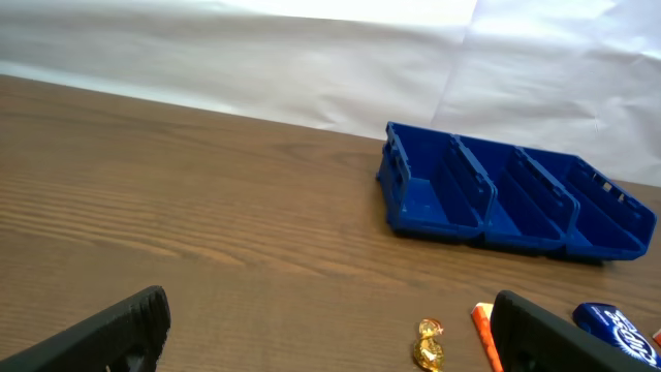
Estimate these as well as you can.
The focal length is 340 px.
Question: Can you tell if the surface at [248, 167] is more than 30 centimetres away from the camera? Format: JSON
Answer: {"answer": true}

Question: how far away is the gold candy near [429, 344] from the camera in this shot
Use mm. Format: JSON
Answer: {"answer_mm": 264}

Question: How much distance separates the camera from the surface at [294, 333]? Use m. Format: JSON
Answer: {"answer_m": 0.267}

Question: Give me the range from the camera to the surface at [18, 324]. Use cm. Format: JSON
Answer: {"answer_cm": 23.5}

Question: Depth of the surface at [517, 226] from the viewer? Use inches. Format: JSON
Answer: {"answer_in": 17.7}

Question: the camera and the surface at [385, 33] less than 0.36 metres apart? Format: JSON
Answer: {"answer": false}

